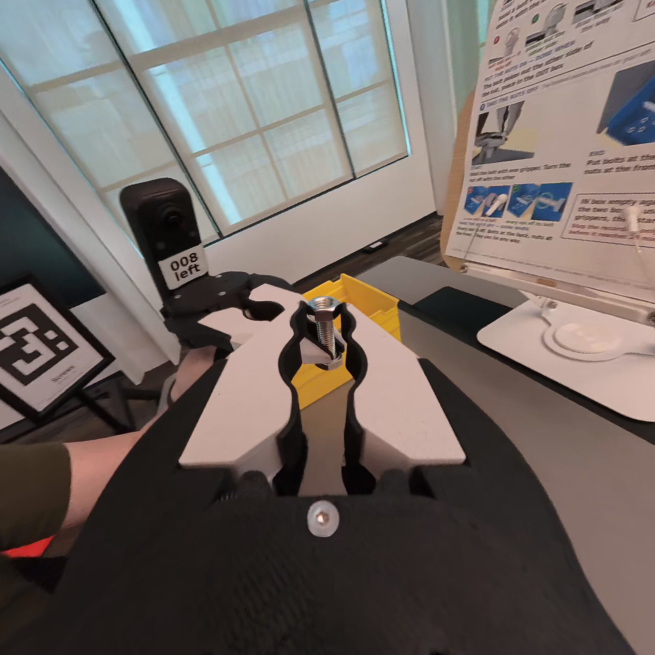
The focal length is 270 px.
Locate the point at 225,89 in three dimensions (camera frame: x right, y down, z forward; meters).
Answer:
(-0.861, -2.003, 2.317)

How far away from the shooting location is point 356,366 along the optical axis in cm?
10.2

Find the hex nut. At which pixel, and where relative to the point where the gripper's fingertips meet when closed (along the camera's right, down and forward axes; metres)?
(322, 305), offset (-0.001, 0.003, -0.002)

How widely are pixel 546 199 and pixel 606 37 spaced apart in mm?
121

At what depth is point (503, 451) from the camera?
0.065 m

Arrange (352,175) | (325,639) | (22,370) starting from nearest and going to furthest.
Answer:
(325,639), (22,370), (352,175)

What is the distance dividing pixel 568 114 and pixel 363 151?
123.64 inches

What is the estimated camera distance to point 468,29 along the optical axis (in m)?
2.483

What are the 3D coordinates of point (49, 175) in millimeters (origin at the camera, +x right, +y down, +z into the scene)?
(-2067, -1129, 2046)

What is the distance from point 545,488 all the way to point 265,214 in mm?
2954

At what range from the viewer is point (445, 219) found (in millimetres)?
415

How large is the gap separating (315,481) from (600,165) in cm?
43.9

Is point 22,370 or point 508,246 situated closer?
point 508,246

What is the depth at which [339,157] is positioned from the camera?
2.847 meters

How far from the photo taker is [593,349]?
1.159 ft

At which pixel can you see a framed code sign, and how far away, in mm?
[32, 347], 682 mm

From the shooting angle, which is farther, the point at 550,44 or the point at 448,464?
the point at 550,44

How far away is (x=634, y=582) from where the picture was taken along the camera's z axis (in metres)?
0.203

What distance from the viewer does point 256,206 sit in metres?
2.724
